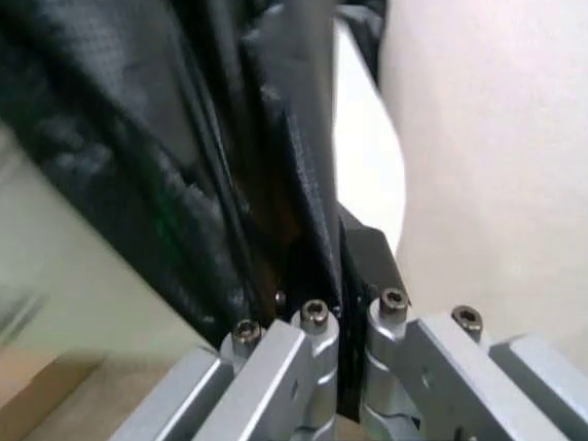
Query: Less than 200 millimeters from the camera: is that where the spot at pixel [408, 120] is?
Result: no
Query: is the spot at pixel [499, 313] more distant from the lens than the spot at pixel [89, 426]
Result: no
Query: Camera distance of the spot at pixel [552, 258]? (in millimetres)
Result: 367 millimeters.
Query: please estimate depth for the spot at pixel [587, 305]
(in millimetres)
Result: 367 millimeters or so.
Query: Give me the depth of the spot at pixel [412, 209]. (in millimetres)
Result: Somewhere near 411 millimeters.
Query: Give me the depth of the spot at pixel [544, 193]. (in millimetres)
Result: 353 millimeters, roughly.
